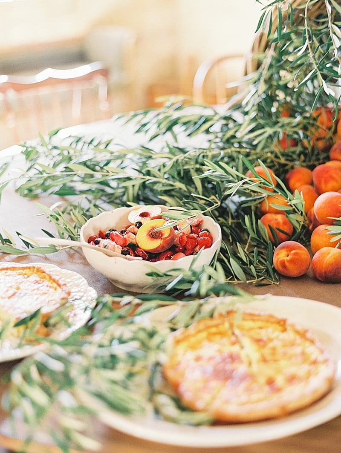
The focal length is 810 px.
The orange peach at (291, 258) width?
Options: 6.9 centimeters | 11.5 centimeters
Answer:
6.9 centimeters
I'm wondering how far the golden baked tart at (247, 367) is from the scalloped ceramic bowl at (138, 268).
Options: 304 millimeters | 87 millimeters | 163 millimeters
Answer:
304 millimeters
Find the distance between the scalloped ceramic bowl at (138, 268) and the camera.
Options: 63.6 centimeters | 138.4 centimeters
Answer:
138.4 centimeters
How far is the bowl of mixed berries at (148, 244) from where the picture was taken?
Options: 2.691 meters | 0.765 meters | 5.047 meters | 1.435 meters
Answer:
1.435 meters
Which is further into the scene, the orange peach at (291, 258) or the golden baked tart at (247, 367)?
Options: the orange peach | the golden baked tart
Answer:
the orange peach
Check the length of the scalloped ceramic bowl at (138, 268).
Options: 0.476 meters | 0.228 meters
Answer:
0.228 meters
